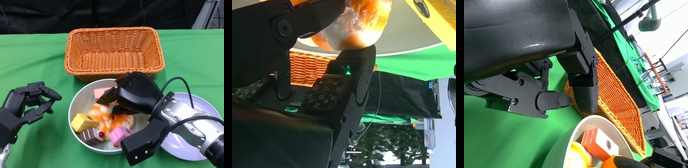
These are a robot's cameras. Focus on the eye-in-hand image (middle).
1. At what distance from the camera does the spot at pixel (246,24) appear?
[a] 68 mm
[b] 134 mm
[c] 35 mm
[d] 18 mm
a
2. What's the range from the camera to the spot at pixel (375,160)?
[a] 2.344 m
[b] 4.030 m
b
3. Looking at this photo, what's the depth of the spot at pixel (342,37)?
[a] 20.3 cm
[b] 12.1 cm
b
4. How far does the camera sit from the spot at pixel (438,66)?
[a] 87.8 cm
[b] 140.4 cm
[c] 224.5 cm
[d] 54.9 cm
d
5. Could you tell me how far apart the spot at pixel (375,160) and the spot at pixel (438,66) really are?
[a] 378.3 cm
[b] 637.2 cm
a
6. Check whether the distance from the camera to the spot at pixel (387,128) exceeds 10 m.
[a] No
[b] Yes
a
